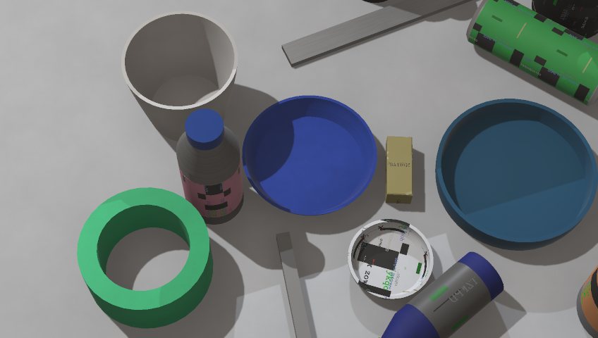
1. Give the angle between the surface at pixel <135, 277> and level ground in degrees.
about 0 deg
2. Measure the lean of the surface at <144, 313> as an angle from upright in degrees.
about 0 deg
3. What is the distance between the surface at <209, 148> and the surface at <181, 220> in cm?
about 8.3cm
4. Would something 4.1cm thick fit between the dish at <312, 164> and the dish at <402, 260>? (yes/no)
no
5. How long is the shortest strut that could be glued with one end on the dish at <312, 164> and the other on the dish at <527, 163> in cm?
about 5.2cm
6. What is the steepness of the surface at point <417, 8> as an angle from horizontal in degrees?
about 0 deg
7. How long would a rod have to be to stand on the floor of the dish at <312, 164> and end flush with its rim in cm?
about 1.9cm
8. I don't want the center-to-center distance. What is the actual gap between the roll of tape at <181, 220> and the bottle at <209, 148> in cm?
about 0.6cm
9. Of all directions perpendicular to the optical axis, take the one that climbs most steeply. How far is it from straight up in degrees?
about 63 deg
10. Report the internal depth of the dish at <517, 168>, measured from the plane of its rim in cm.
about 2.0cm
